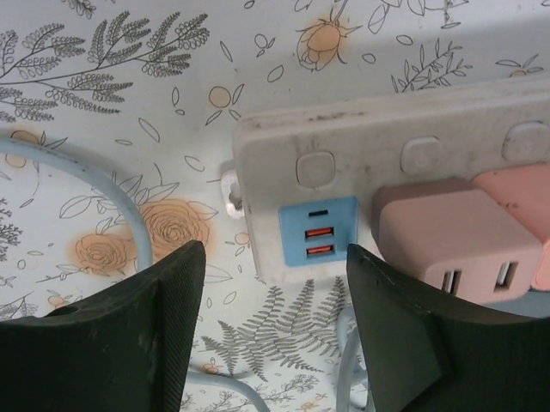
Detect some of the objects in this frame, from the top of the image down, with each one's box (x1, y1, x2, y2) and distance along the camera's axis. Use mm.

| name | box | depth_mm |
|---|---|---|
| white power strip | [234, 75, 550, 284] | 130 |
| gray cable | [0, 136, 269, 412] | 151 |
| pink power plug | [371, 179, 542, 303] | 107 |

